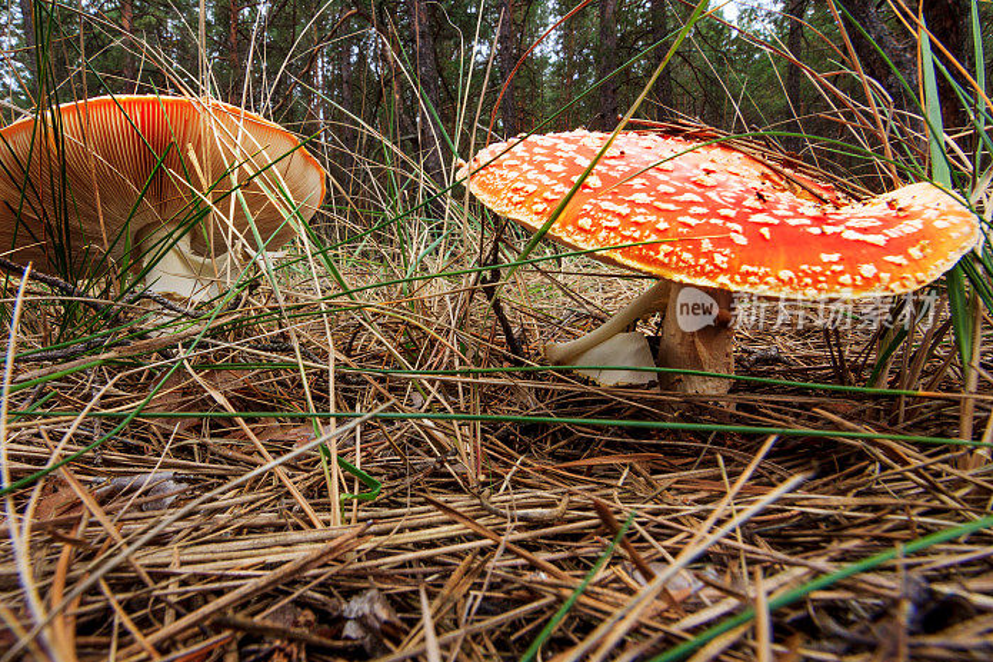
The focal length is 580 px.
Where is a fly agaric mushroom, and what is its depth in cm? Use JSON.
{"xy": [716, 233], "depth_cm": 16.3}
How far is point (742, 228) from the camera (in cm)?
16.3
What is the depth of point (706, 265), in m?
0.16
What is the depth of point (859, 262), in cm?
15.4
